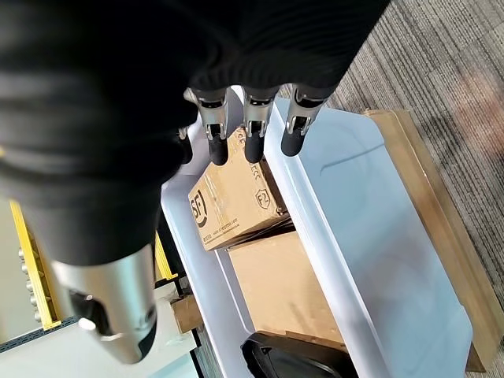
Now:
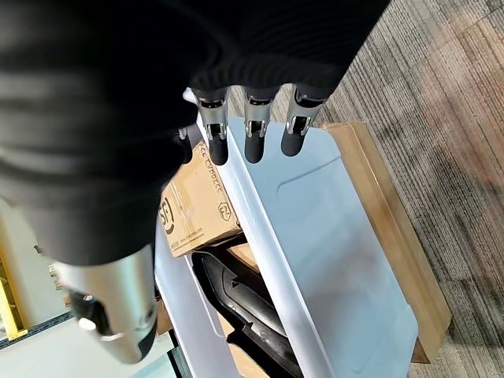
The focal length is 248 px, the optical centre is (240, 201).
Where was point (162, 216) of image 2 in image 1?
[194, 209]
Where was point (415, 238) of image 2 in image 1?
[466, 236]
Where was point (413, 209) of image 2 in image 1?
[464, 204]
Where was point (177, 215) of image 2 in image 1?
[210, 207]
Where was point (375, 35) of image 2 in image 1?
[419, 19]
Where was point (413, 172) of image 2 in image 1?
[464, 163]
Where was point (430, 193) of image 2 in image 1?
[484, 186]
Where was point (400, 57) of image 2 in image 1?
[448, 40]
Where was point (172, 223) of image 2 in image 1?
[204, 215]
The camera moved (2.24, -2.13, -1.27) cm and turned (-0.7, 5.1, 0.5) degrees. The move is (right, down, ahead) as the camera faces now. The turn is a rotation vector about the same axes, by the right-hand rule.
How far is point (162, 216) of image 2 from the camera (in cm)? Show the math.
Same point in image 1: (194, 209)
Lens distortion: small
Without the rotation = (194, 209) rotated by (0.7, -5.1, -0.5) degrees = (171, 207)
Disparity in x = 171 - 162 = 9 px, too small to triangulate
Estimated depth ≈ 52.0 cm
